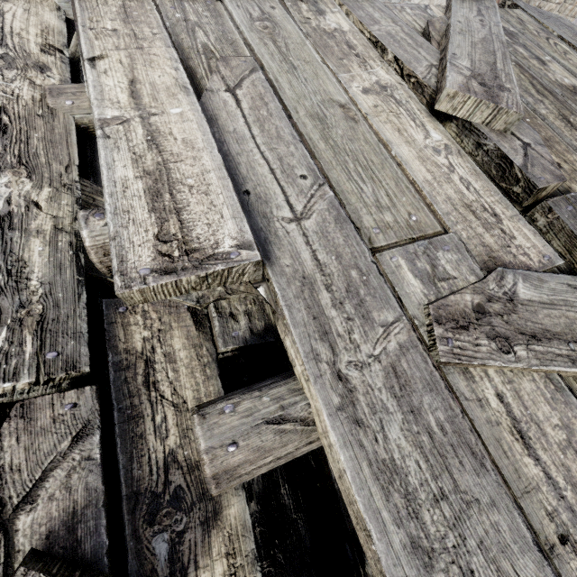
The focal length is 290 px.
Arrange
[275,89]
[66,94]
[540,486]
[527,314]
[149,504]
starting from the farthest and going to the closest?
1. [275,89]
2. [66,94]
3. [527,314]
4. [149,504]
5. [540,486]

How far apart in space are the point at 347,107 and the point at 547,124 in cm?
192

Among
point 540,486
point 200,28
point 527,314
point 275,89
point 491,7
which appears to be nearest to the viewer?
point 540,486

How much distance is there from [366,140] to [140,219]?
162cm

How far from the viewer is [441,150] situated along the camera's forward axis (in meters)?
2.07

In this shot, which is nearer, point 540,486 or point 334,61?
point 540,486

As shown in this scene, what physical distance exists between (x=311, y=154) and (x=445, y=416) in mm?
1635

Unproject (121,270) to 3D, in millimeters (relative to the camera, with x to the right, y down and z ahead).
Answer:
(-632, -66, 1091)

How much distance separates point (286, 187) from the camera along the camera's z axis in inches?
64.8

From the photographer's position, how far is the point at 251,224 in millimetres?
1492

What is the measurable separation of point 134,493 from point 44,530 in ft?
1.07

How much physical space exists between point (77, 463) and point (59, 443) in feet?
0.36

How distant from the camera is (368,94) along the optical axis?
89.6 inches

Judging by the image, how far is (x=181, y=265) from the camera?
1.14 m

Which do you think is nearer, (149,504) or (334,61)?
(149,504)

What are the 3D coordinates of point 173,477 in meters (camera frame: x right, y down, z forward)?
(-0.56, 0.92, 1.40)

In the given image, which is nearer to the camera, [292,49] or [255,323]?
[255,323]

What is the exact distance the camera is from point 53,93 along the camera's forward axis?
179cm

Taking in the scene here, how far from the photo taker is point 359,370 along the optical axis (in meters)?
1.22

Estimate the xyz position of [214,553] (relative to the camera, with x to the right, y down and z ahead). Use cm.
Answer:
(-35, 126, 137)

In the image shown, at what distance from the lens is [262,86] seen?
2.06 m

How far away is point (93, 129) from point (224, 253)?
5.13 feet

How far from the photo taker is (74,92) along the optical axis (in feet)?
5.97
